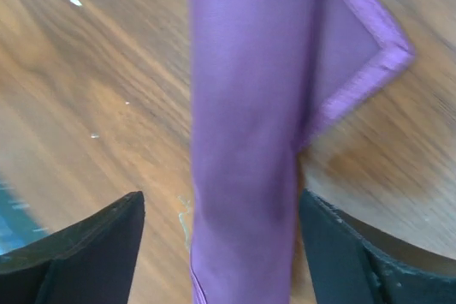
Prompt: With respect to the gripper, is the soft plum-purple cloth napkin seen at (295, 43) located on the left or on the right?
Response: Hmm, right.

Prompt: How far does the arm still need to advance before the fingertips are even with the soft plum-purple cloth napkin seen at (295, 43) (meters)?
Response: The soft plum-purple cloth napkin seen at (295, 43): 0.027 meters.

